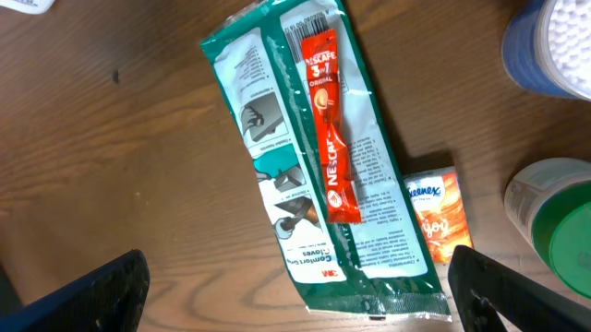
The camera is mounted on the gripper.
Image vertical correction to aim the jaws at the red stick packet at (319, 45)	Up
in-plane offset from the gripper's centerline to the barcode at (310, 27)	13 mm to the right, then 72 mm up
axial distance tip to the green-lidded bottle at (548, 188)	92 mm
sideways offset of the red stick packet at (319, 45) from fingertips	20 mm to the right
TCP approach offset of the red stick packet at (319, 45)	183 mm
lateral correction for the green-lidded bottle at (548, 188)	Right
